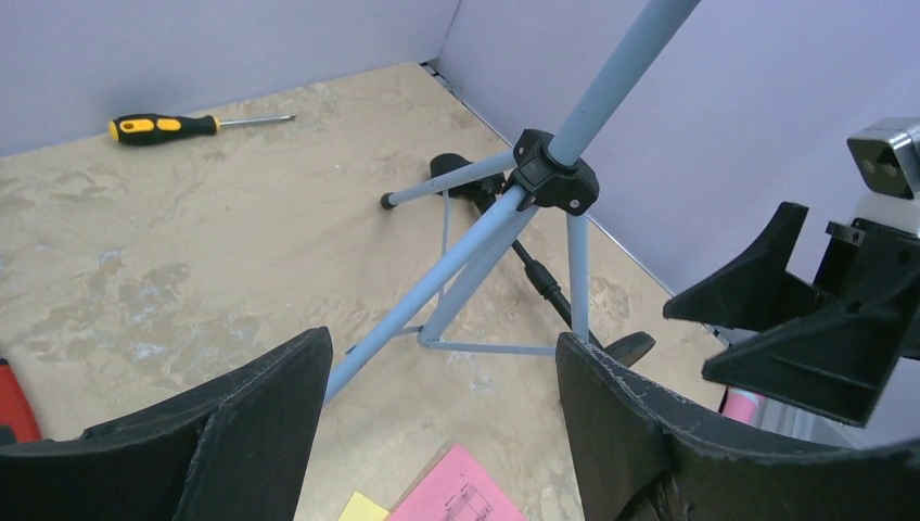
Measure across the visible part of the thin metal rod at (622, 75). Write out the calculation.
True size ≈ 1.8 cm
Endpoints: (605, 63), (634, 85)
Size in the image = √((634 − 605)² + (85 − 63)²) = 36 px
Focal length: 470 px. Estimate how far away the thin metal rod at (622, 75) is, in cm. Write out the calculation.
Distance = focal length × true size ÷ size in the image = 470 × 1.8 ÷ 36 = 23.5 cm
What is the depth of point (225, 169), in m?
0.515
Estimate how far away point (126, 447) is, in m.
0.061
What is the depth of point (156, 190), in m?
0.468
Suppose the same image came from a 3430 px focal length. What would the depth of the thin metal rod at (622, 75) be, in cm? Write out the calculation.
Distance = focal length × true size ÷ size in the image = 3430 × 1.8 ÷ 36 = 171.5 cm
